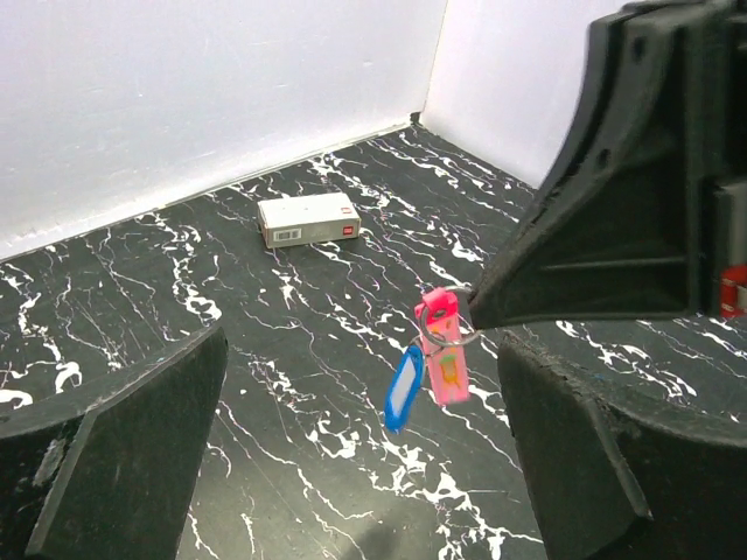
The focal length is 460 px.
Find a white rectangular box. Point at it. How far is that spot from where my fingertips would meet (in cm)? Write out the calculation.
Where the fingertips would meet: pixel (359, 341), depth ≈ 14.9 cm
White rectangular box: pixel (308, 218), depth ≈ 53.5 cm
Forward = object depth - fingertip depth = 53.5 - 14.9 = 38.6 cm
Right of the fingertips ≈ -6.4 cm
Down from the fingertips ≈ -9.4 cm
Total distance = √(forward² + right² + down²) = √(38.6² + (-6.4)² + (-9.4)²) = 40.2 cm
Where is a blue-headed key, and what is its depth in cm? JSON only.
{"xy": [404, 389], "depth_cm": 20.9}
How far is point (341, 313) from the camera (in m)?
0.477
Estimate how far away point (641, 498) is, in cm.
7.2
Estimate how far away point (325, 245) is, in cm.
55.6
